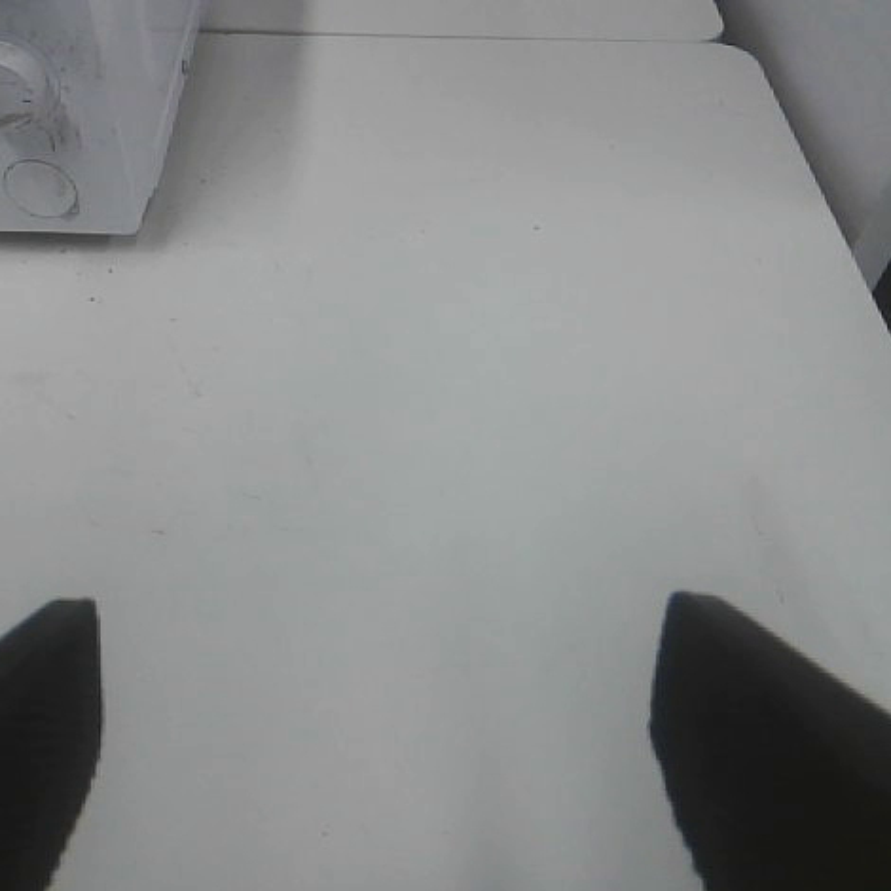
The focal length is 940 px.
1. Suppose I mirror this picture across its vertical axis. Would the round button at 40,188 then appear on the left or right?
right
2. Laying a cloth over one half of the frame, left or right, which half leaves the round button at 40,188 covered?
left
